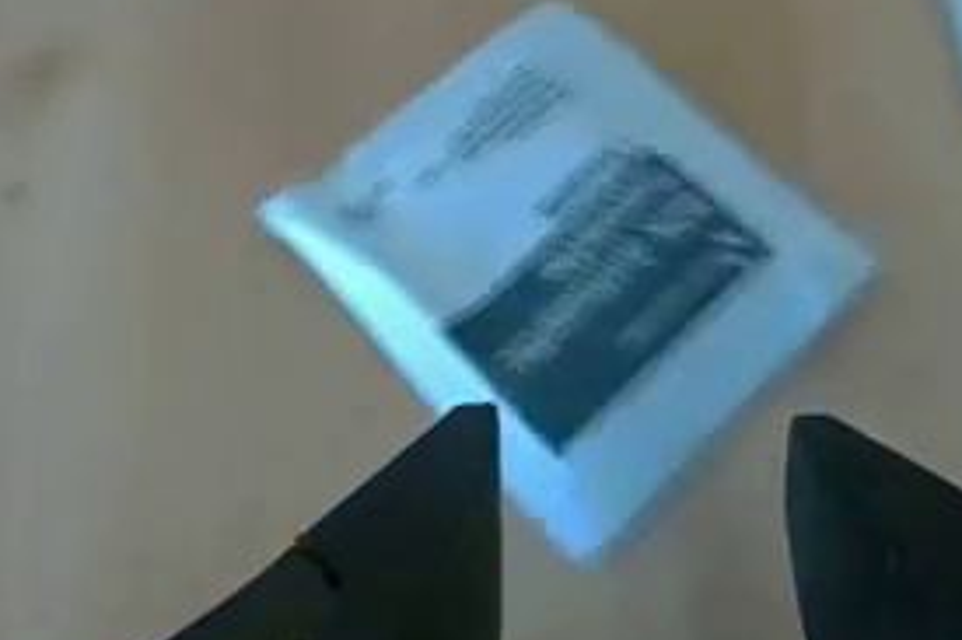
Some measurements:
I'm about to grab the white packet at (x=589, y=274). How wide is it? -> Approximately 5.6 cm.
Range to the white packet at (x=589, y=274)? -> It's 13.8 cm away.
